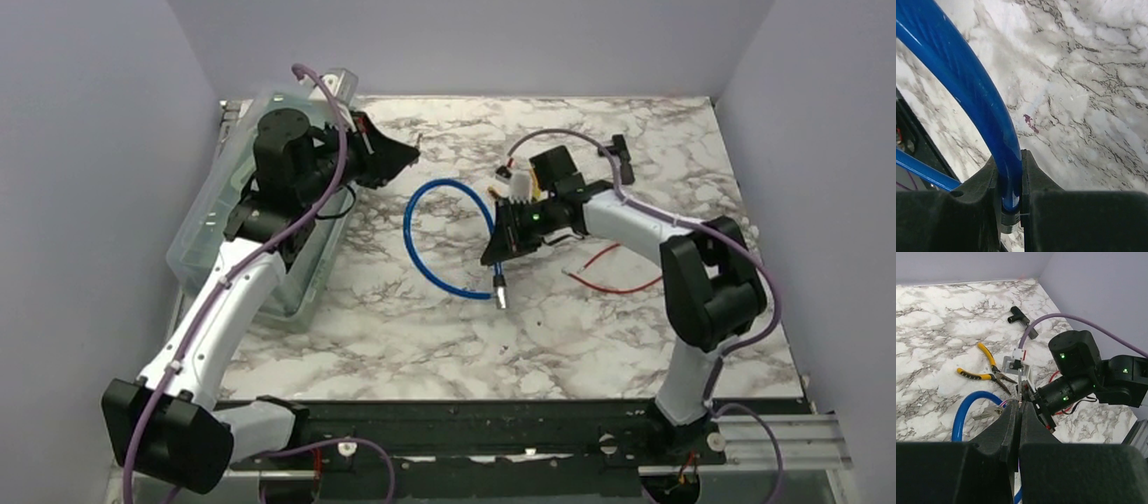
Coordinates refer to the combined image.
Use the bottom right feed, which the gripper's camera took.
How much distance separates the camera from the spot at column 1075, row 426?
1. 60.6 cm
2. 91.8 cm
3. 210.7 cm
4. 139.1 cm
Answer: 1. 60.6 cm
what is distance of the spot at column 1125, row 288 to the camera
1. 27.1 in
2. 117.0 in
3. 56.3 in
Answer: 1. 27.1 in
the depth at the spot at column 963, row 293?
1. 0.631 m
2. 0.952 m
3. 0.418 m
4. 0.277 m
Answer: 1. 0.631 m
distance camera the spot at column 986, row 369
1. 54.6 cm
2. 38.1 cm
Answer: 1. 54.6 cm
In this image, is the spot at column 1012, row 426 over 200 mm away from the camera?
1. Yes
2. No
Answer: 2. No
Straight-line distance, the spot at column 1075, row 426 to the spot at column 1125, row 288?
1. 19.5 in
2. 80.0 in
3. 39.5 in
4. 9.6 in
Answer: 1. 19.5 in
